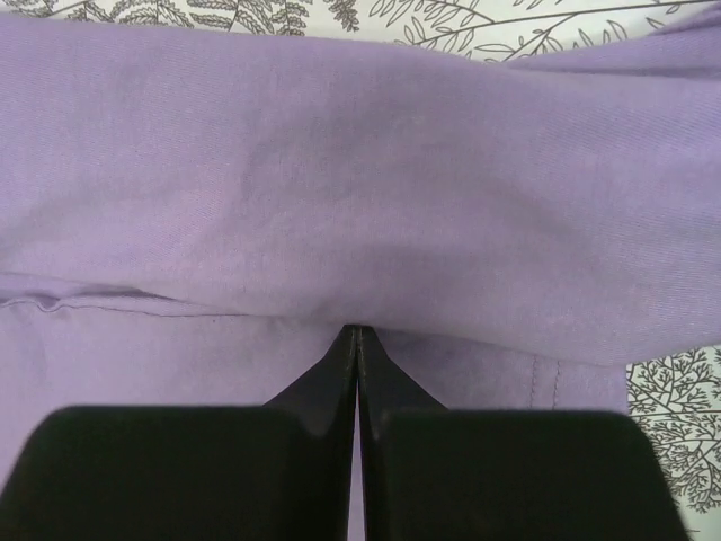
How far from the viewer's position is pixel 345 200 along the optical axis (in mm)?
131

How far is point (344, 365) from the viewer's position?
0.10m

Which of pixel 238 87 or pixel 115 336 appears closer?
pixel 238 87

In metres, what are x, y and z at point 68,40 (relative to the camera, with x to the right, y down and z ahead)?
(-0.086, -0.069, 0.128)

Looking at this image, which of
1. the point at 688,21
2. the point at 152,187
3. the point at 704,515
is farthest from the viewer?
the point at 704,515

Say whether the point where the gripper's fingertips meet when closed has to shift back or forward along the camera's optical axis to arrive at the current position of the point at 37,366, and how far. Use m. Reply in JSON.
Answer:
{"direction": "forward", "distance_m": 0.024}

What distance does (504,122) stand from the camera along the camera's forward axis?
117mm

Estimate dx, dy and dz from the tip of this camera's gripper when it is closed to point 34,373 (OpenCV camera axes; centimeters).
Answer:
(-12.9, 2.0, 2.5)

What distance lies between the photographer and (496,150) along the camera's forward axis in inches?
4.72

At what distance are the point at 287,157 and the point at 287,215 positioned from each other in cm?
1.7

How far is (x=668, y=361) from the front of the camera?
0.456 feet

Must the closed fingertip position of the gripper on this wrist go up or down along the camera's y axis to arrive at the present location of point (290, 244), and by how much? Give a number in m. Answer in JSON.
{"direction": "up", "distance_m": 0.029}

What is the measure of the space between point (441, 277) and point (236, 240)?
0.06 meters

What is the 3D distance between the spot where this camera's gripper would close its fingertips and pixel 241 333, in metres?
0.04

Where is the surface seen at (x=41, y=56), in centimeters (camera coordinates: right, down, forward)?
(-9.5, -6.5, 13.0)

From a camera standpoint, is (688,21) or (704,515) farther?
(704,515)

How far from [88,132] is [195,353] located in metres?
0.08

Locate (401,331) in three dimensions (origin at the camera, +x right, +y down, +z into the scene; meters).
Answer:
(0.013, 0.018, 0.144)

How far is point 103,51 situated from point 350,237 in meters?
0.09

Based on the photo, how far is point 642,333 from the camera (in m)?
0.12

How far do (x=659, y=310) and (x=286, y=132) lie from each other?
0.379 ft

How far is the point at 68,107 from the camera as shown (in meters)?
0.13

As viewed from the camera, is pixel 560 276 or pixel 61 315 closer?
pixel 560 276

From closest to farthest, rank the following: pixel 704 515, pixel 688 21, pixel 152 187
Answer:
pixel 688 21 < pixel 152 187 < pixel 704 515

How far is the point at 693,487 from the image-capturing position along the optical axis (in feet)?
0.50

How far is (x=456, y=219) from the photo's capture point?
0.13 m

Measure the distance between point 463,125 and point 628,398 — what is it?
10.5cm
